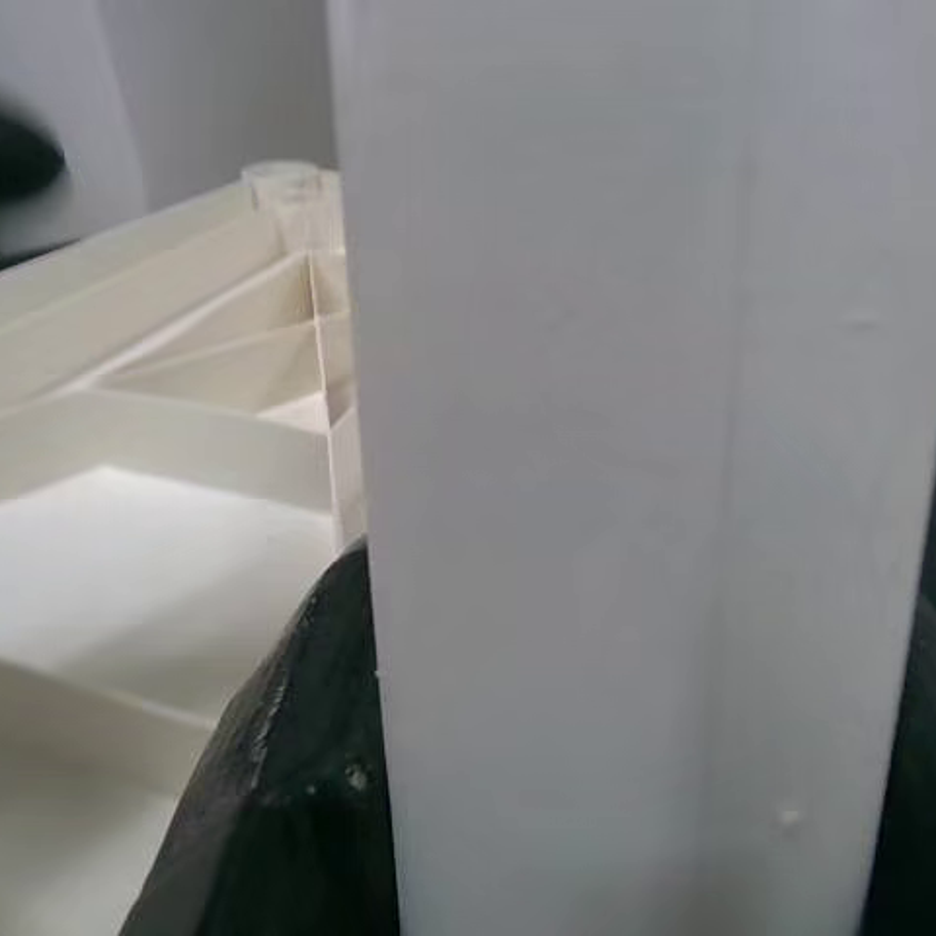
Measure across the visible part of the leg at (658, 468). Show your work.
Actual size ≈ 4.0 cm
Endpoints: (367, 468), (935, 468)
Size in pixels = 935 − 367 = 568 px
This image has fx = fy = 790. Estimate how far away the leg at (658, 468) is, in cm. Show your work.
Distance = focal length × actual size ÷ size in pixels = 790 × 4.0 ÷ 568 = 5.6 cm
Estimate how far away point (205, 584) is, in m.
0.26
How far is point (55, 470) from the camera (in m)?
0.32
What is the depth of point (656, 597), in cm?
5.5
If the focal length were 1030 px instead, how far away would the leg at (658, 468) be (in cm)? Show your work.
Distance = focal length × actual size ÷ size in pixels = 1030 × 4.0 ÷ 568 = 7.3 cm
